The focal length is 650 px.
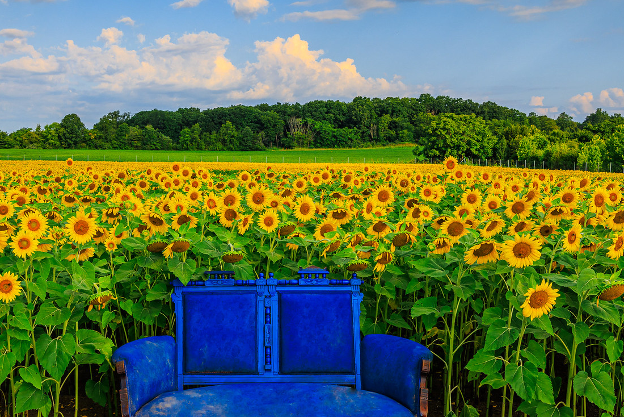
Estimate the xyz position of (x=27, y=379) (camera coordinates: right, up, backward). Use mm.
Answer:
(-1681, -1008, -3784)

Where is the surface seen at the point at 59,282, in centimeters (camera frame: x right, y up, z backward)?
(-165, -48, -418)

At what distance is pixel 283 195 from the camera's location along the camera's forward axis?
6.70 meters

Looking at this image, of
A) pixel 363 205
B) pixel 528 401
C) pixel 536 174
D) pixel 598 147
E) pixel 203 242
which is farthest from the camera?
pixel 598 147

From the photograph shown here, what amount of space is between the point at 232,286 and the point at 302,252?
801 millimetres

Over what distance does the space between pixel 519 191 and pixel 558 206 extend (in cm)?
185

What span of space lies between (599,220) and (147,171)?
9200mm

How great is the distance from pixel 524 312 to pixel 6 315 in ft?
10.1

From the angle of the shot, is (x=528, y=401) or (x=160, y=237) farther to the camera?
(x=160, y=237)

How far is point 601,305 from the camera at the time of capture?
3797 mm

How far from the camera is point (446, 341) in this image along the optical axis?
15.4ft

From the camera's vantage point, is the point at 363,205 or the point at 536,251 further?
the point at 363,205

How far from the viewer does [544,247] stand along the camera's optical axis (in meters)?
4.58

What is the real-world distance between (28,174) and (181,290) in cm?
956

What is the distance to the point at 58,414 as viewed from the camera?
4.11m

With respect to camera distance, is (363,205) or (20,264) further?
(363,205)

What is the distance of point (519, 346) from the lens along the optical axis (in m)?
3.89

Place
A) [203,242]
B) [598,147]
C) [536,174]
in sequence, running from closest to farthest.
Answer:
1. [203,242]
2. [536,174]
3. [598,147]

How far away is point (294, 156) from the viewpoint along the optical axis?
78529 mm

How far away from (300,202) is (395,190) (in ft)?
9.23

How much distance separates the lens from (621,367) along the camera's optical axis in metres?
4.08

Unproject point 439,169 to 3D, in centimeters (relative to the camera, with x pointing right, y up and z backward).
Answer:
(337, 102, -1728)

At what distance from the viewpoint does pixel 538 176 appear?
1598 centimetres
